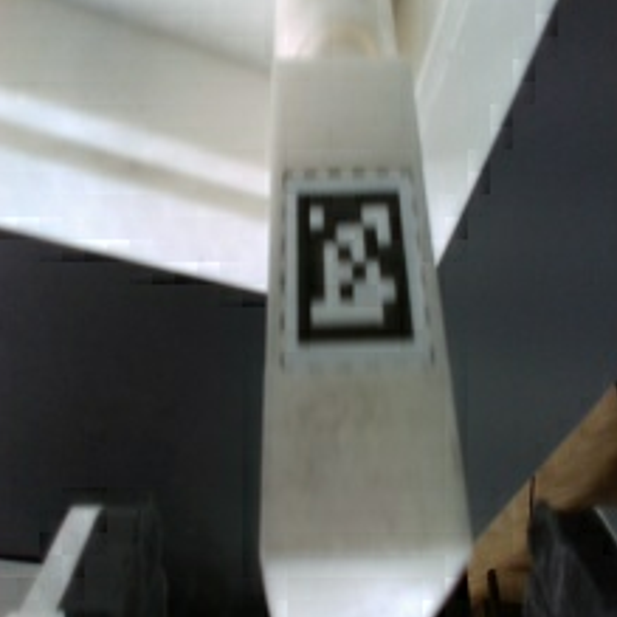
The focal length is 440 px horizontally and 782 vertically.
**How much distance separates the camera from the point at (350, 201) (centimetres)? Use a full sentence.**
The distance from the camera to the point at (350, 201) is 9.4 cm.

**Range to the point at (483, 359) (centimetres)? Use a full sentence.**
From where the picture was taken, the point at (483, 359) is about 22.8 cm away.

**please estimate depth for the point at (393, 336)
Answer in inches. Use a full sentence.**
In this image, the depth of the point at (393, 336) is roughly 3.3 in.

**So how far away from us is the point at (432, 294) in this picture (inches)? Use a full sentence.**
From where the picture was taken, the point at (432, 294) is about 3.4 in away.

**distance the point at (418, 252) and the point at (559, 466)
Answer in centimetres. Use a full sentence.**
The point at (418, 252) and the point at (559, 466) are 259.3 cm apart.

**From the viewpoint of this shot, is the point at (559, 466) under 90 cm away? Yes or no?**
no

